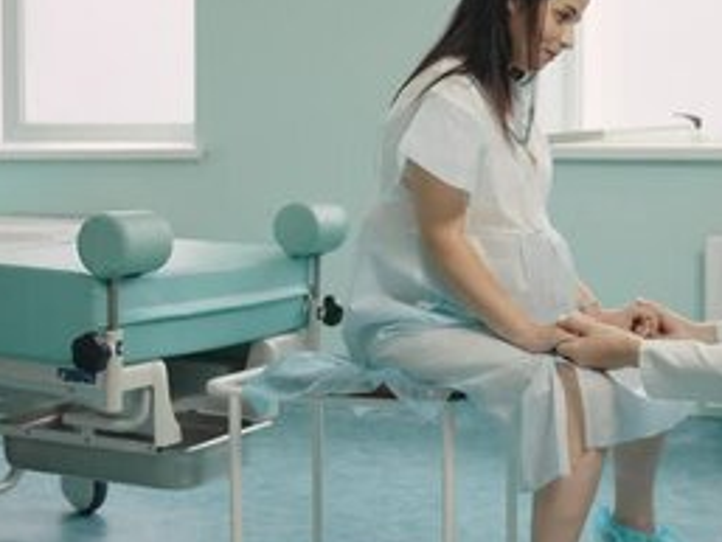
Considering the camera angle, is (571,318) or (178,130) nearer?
(571,318)

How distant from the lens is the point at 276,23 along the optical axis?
13.6 feet

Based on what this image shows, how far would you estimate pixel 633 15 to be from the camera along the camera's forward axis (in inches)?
155

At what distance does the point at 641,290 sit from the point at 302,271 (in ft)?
4.10

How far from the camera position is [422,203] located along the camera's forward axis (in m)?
2.21

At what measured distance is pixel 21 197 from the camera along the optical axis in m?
4.65

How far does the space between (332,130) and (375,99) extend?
5.9 inches

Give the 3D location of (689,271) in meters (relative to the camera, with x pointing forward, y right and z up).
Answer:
(3.72, 0.81, 0.00)

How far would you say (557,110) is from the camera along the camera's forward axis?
396 cm

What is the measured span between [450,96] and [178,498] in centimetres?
137

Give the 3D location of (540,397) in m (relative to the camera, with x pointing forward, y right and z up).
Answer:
(2.11, 0.25, -0.18)

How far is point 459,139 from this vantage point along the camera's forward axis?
86.1 inches

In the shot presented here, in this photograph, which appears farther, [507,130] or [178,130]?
[178,130]

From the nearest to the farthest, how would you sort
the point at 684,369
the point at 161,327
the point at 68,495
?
the point at 684,369, the point at 161,327, the point at 68,495

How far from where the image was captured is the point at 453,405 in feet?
7.32

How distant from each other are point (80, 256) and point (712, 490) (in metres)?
1.59

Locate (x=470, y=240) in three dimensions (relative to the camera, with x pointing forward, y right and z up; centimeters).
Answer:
(226, 16, 5)

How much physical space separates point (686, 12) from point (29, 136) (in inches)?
84.1

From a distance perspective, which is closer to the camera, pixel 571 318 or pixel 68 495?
pixel 571 318

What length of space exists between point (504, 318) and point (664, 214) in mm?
1661

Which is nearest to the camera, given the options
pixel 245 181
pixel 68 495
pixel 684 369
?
pixel 684 369

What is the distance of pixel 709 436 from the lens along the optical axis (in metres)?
3.68

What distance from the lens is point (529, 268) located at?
229 centimetres
